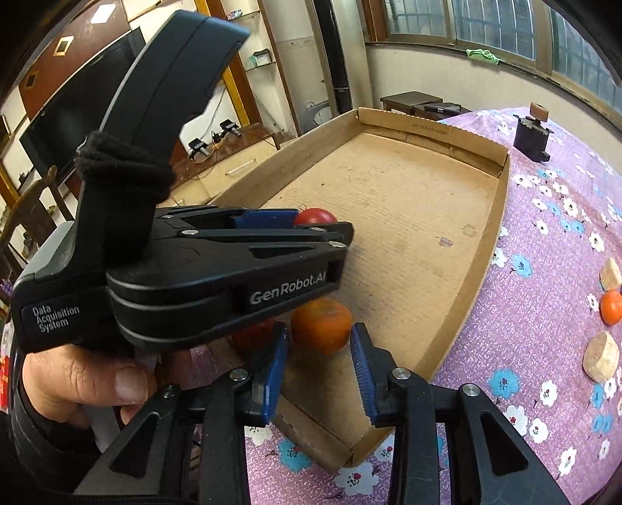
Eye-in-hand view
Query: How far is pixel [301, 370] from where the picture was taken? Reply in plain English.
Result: The camera sees pixel [301, 370] at a depth of 5.3 inches.
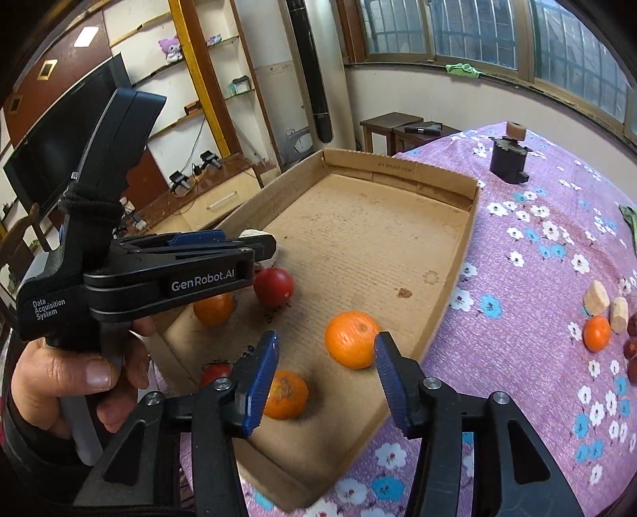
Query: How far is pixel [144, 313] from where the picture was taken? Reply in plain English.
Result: The camera sees pixel [144, 313] at a depth of 3.1 inches.
